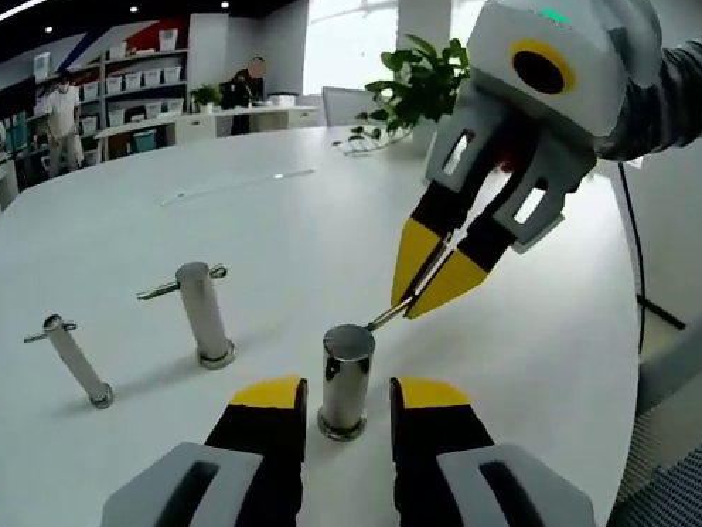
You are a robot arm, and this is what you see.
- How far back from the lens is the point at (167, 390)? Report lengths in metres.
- 0.143 m
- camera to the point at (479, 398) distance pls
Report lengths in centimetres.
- 15.8 cm
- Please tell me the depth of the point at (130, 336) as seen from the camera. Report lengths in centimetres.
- 17.1 cm
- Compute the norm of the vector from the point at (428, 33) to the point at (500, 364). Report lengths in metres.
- 2.998 m
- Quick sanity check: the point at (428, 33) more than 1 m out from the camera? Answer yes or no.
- yes
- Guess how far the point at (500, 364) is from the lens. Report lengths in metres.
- 0.181 m
